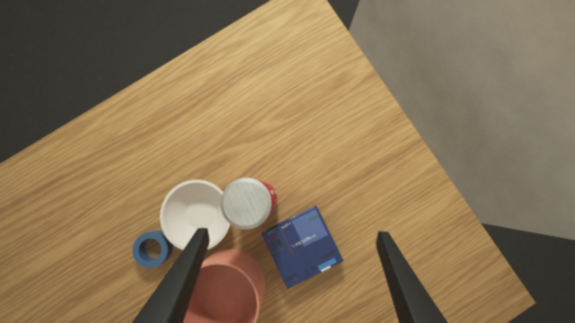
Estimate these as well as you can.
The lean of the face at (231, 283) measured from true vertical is 90 degrees.
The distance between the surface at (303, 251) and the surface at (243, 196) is 5.8 in.
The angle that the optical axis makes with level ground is 85 degrees.
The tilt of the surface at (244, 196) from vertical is 90 degrees.
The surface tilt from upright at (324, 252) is 90 degrees.
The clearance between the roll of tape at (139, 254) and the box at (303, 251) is 5.3 in.
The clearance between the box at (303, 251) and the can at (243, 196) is 0.7 in.
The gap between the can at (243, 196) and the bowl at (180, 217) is 0.4 in.
